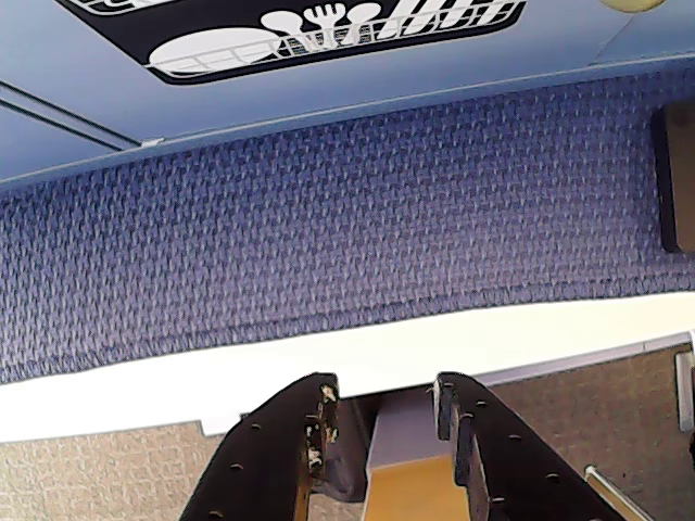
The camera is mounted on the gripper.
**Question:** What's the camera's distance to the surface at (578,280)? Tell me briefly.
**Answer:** 0.368 metres or so.

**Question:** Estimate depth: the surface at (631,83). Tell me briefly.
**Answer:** About 0.356 metres.

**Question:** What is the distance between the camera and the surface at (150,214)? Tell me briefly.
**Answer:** Close to 0.370 metres.

